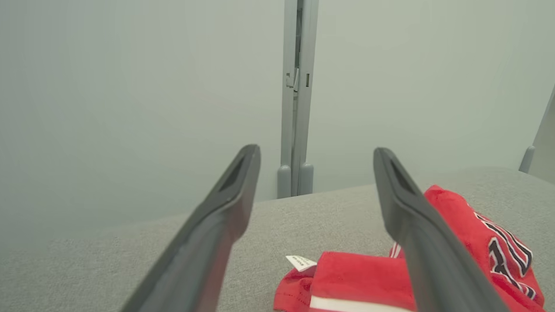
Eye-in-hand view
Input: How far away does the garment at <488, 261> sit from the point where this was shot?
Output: 18.6 centimetres
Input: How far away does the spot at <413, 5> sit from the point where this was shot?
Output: 70.5 centimetres
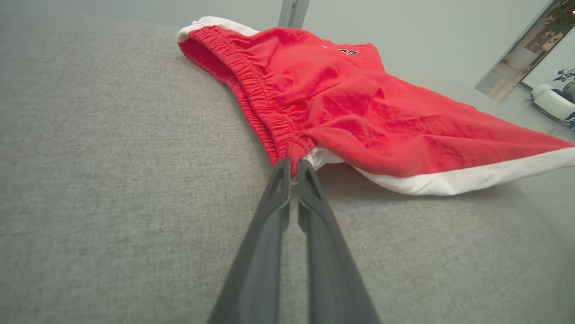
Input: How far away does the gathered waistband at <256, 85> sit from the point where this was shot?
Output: 17.5 centimetres
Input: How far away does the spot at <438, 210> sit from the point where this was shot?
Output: 17.0 centimetres
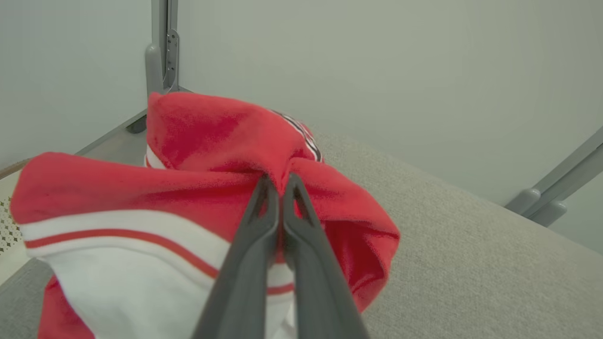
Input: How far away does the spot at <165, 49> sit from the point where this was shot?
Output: 74.5 centimetres
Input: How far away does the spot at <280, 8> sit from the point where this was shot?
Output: 64.0 centimetres
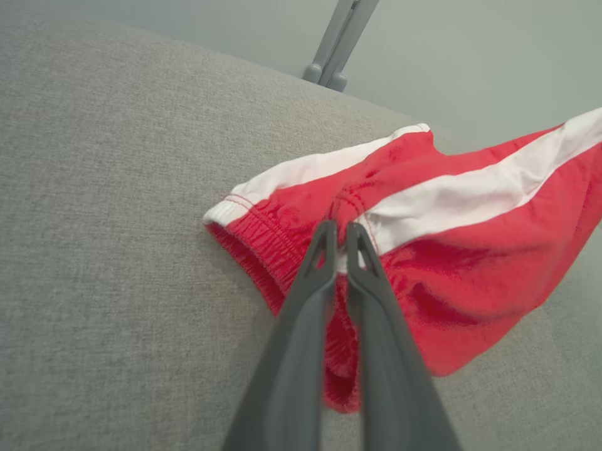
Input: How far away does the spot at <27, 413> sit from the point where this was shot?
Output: 11.5 centimetres
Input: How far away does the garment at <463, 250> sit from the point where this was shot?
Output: 14.9 centimetres
